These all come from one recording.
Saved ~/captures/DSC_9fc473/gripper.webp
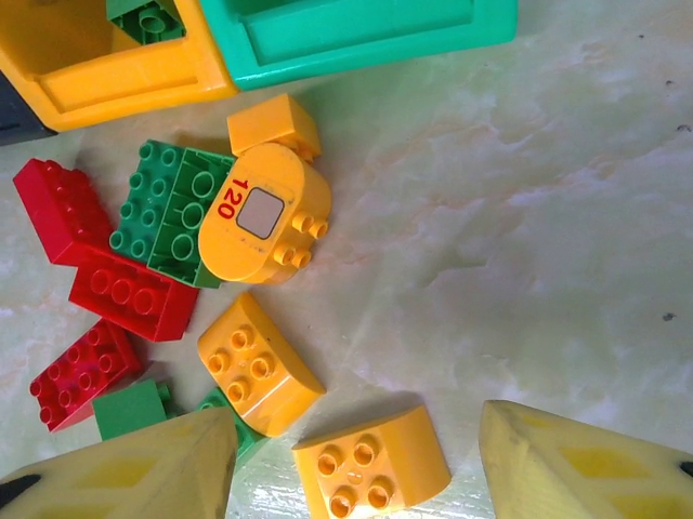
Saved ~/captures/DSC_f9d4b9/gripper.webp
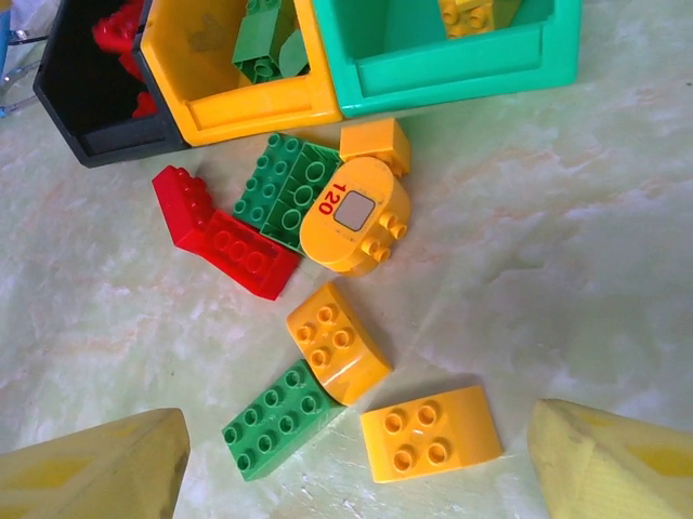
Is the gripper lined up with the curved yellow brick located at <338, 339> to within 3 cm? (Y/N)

N

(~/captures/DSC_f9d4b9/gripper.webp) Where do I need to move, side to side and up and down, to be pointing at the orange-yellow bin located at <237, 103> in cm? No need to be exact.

left by 7, then up by 5

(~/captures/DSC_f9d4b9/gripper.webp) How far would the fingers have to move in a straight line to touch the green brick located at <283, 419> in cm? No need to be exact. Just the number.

14

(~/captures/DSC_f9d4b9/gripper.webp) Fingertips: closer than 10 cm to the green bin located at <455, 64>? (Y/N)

N

